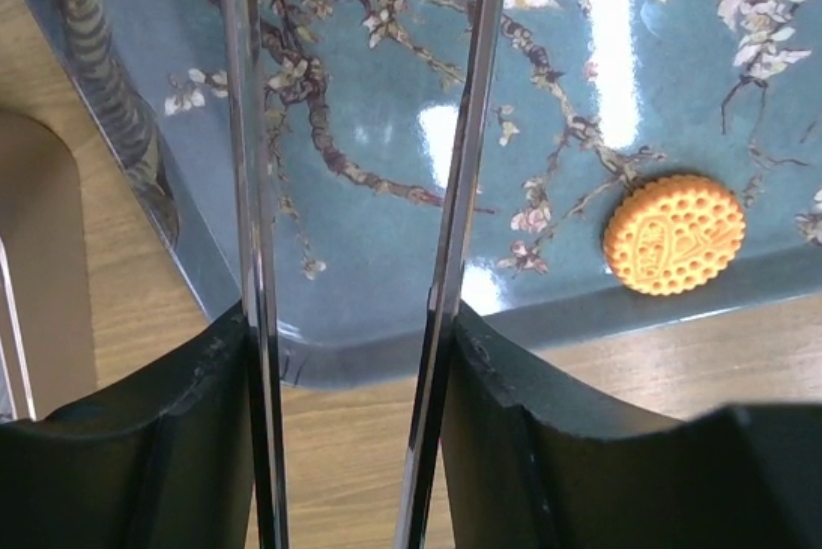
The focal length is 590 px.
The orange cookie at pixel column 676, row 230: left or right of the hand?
Right, that's it.
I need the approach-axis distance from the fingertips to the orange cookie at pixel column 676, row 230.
About 5.1 cm, forward only.
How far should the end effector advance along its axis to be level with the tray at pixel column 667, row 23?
Roughly 8.4 cm.
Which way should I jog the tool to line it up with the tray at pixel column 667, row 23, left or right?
The answer is right.
